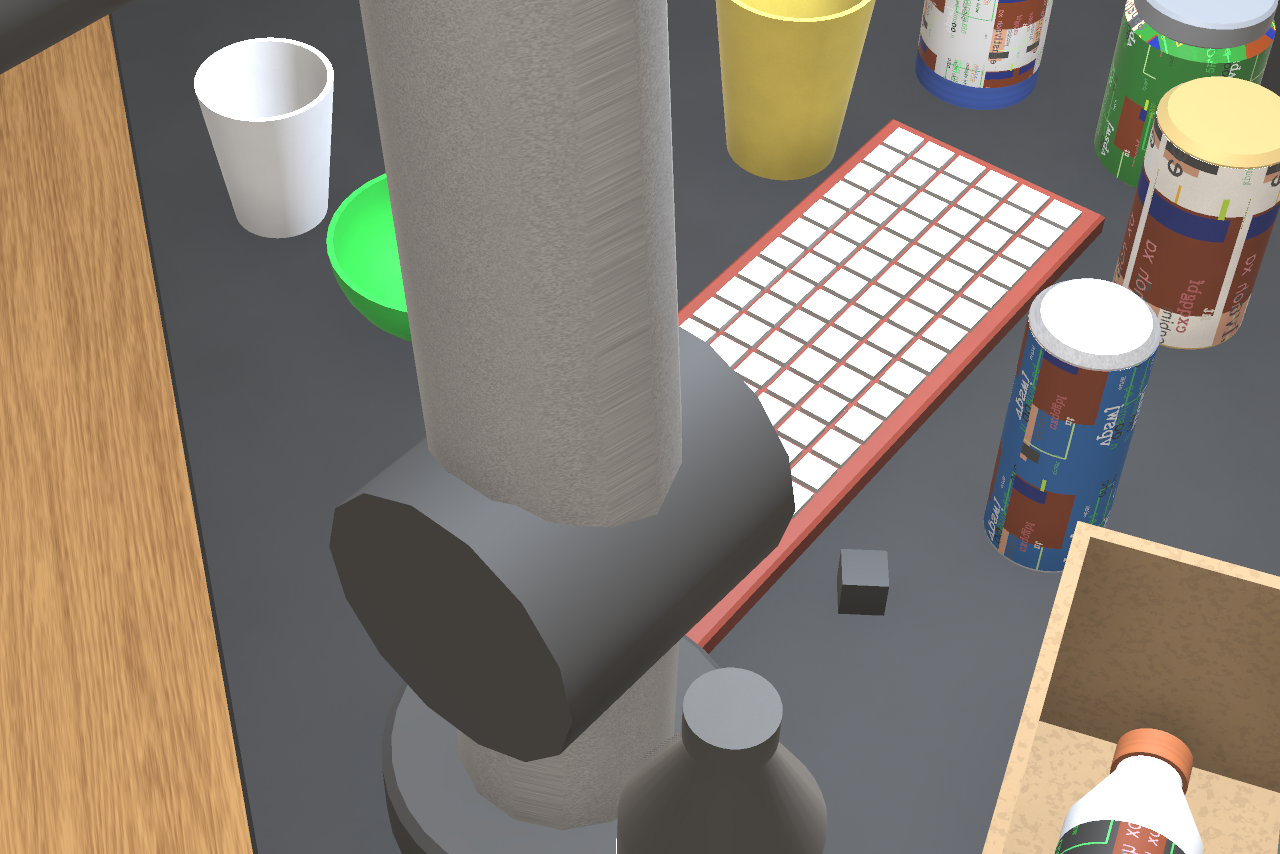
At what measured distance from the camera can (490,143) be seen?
54.1 centimetres

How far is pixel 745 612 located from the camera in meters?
0.876

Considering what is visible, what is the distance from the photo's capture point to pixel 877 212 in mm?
1041

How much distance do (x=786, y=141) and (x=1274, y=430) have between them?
287 mm

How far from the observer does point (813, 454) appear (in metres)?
0.927

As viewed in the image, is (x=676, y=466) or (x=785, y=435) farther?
(x=785, y=435)

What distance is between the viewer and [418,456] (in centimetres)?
66.3

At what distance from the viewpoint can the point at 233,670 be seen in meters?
0.853

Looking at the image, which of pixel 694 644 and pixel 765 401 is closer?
pixel 694 644

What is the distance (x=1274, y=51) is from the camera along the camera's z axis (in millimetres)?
1590

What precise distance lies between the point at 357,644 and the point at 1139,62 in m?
0.494

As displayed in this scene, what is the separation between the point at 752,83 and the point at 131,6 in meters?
0.385

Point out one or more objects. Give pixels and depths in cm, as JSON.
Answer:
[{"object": "cube", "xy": [862, 582], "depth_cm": 86.8}, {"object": "cup", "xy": [275, 149], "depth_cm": 99.1}]

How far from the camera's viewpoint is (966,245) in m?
1.025

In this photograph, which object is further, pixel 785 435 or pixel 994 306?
pixel 994 306

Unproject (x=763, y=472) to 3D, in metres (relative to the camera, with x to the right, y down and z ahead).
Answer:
(0.042, 0.015, 0.688)

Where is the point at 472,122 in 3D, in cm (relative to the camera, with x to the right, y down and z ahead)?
(-4.4, -8.1, 53.8)

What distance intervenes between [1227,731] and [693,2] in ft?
1.880
